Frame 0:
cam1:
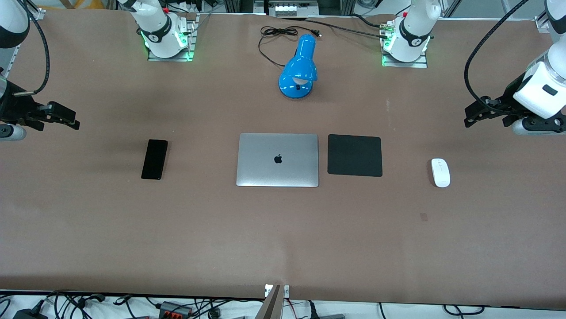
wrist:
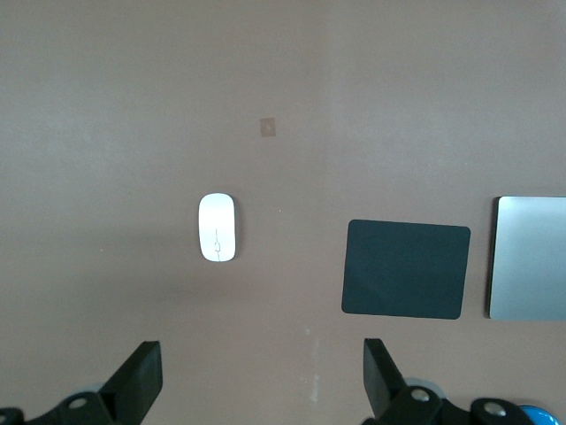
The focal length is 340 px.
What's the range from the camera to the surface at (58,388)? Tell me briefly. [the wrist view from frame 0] Depth: 60.8 cm.
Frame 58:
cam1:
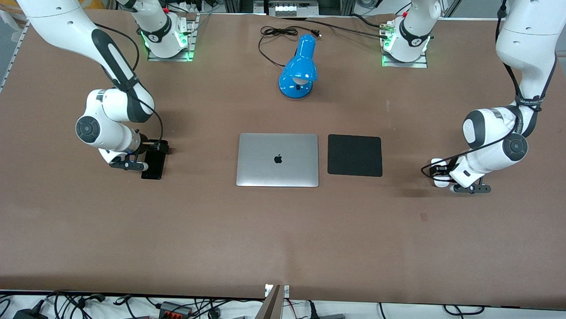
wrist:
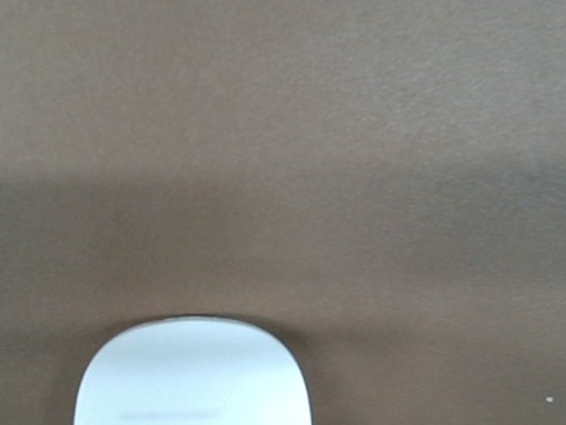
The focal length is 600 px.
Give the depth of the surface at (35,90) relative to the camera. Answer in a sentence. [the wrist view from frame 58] The surface at (35,90) sits about 13.3 cm away.
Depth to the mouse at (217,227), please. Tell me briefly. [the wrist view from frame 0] 55.9 cm.
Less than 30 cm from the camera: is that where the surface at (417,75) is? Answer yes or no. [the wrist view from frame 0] no
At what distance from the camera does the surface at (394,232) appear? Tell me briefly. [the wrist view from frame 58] About 14.7 cm.
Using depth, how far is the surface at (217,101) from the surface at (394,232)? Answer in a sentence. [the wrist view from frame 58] That's roughly 5.2 cm.
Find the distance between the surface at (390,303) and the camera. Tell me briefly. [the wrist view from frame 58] Approximately 14.9 cm.
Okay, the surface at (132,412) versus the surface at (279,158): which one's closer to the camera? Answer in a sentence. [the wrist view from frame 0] The surface at (132,412) sits closer.
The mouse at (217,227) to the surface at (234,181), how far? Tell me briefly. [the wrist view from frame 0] About 8.0 cm.
